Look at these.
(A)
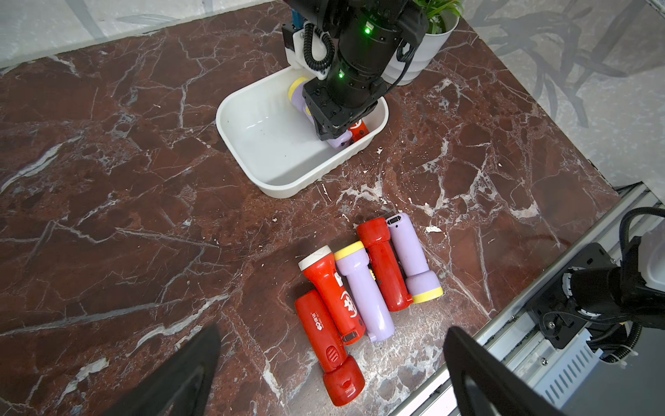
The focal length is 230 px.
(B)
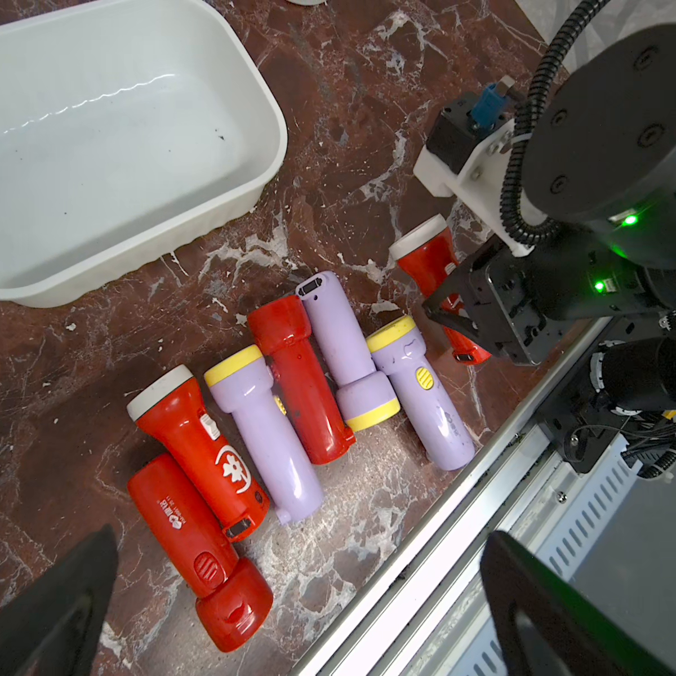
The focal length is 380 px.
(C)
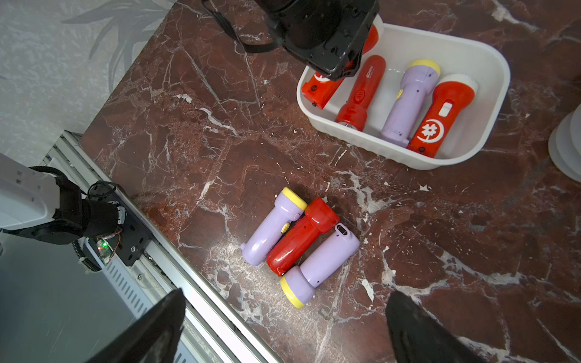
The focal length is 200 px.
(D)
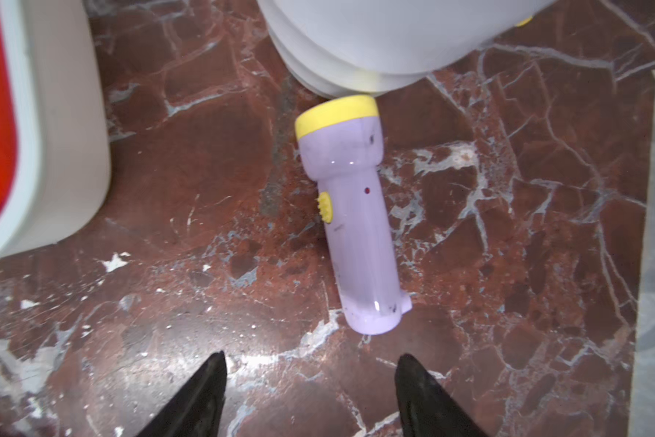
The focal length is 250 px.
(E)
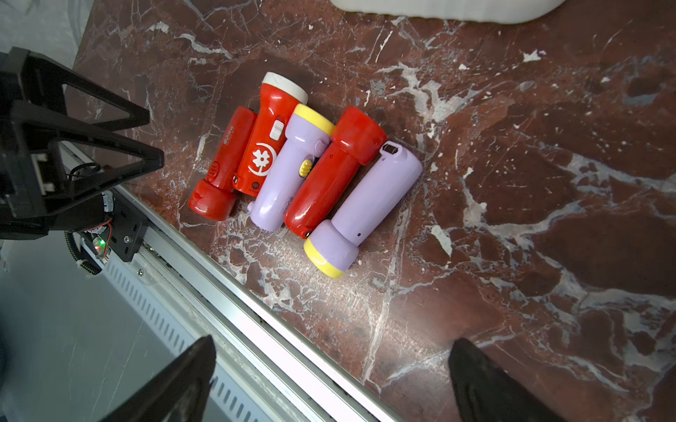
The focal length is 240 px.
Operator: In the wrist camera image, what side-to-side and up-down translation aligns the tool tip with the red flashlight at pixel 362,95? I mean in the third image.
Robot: right: 11.5 cm; up: 6.1 cm
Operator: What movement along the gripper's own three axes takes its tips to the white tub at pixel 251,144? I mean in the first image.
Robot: left: 13.1 cm; up: 0.0 cm; forward: 32.8 cm
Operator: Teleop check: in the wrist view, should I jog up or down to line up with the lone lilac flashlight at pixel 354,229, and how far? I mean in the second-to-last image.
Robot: up: 2.4 cm
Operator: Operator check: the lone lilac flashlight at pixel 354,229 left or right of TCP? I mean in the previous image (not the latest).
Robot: right
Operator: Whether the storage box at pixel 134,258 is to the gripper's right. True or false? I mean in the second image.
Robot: false
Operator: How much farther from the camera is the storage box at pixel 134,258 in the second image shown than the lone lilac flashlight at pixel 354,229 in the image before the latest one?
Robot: 12.9 cm
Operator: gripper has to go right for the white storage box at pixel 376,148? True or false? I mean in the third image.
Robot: true
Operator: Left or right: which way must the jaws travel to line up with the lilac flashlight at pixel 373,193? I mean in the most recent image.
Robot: right
